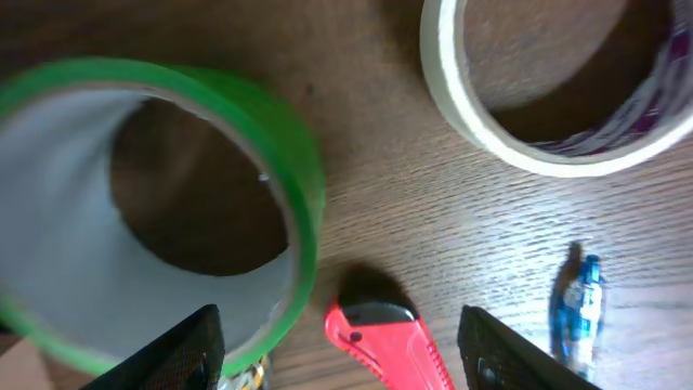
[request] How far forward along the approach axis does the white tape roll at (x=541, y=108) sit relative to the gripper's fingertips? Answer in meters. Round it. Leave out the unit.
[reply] 0.06
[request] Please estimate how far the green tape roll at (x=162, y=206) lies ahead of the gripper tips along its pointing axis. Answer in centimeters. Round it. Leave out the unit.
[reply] 5
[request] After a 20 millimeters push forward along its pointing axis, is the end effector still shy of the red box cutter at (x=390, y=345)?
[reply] Yes
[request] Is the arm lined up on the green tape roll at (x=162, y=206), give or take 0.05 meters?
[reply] No
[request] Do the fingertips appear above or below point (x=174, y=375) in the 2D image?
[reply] Above
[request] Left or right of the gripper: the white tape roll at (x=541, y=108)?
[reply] right
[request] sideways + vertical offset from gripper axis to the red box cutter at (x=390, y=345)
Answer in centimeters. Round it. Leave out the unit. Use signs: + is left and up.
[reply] (-2, -4)
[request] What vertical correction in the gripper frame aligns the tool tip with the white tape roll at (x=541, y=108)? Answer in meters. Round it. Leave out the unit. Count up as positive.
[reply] 0.05
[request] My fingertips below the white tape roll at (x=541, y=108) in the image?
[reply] Yes
